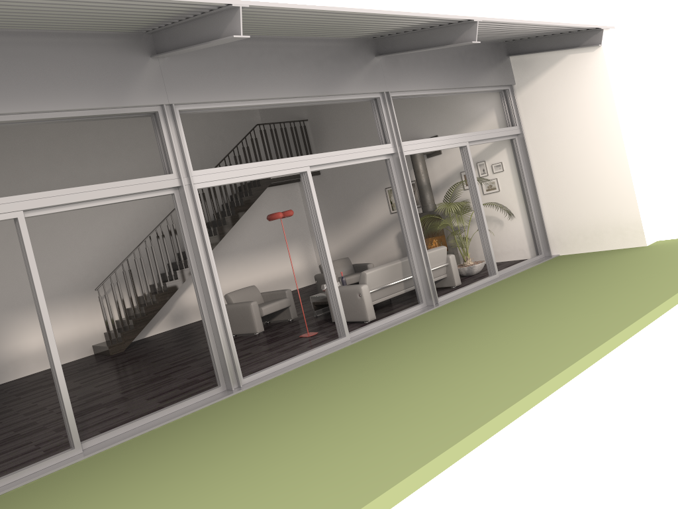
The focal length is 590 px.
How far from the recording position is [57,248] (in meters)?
11.6

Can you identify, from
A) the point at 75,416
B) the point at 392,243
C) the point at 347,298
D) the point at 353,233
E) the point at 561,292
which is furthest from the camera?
the point at 353,233

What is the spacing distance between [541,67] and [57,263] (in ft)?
31.7

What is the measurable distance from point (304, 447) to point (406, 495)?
3.44 ft

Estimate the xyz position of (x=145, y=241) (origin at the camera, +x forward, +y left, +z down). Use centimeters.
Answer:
(1169, 385, 20)

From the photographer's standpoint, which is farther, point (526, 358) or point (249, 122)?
point (249, 122)

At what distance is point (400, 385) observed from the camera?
5031mm

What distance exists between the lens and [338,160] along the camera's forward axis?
24.6 feet

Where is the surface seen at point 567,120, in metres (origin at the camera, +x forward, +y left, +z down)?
(9.63, -3.76, -1.83)

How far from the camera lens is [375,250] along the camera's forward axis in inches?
540

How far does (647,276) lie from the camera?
22.9 feet

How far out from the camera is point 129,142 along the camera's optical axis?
1378 centimetres

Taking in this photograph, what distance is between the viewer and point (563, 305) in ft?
21.4

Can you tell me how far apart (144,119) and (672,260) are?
1150 cm

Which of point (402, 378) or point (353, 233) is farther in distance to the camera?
point (353, 233)

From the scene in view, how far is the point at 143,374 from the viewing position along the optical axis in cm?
835

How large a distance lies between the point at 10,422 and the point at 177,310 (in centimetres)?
575

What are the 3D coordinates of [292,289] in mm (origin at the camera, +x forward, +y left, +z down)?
(14912, 1170, 1477)

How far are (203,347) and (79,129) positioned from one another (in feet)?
21.7

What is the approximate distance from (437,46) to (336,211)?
295 inches

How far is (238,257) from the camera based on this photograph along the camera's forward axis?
46.1 ft

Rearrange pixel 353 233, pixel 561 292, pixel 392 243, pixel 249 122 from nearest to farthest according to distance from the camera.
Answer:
pixel 561 292 < pixel 392 243 < pixel 353 233 < pixel 249 122
